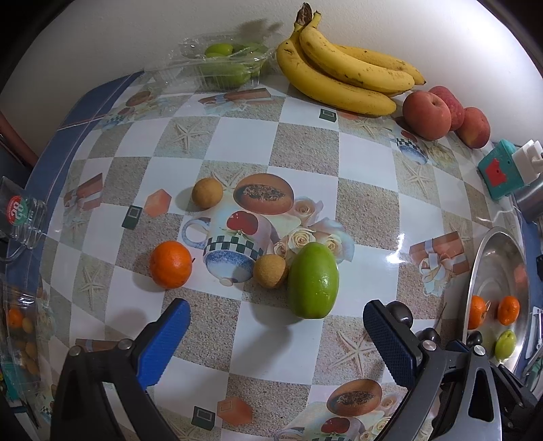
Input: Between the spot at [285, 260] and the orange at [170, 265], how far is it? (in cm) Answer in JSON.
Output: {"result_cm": 8.8}
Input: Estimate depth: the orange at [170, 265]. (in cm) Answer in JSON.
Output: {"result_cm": 13.3}
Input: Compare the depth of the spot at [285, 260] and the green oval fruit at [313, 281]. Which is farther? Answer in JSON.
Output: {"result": "spot at [285, 260]"}
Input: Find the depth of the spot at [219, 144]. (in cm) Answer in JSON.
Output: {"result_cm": 19.4}
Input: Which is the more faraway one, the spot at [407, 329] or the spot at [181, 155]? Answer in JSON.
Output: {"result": "spot at [181, 155]"}
